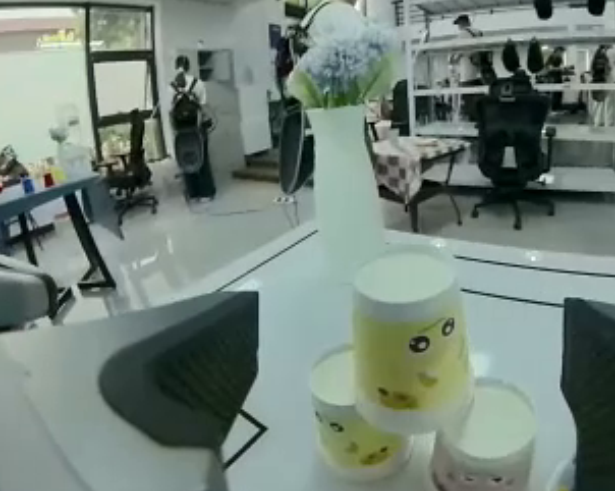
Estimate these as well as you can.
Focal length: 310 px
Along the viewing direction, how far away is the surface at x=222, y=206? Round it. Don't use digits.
three hundred forty-five centimetres
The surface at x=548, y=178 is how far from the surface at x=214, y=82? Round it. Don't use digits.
four hundred twenty-two centimetres
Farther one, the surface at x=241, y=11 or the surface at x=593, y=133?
the surface at x=241, y=11
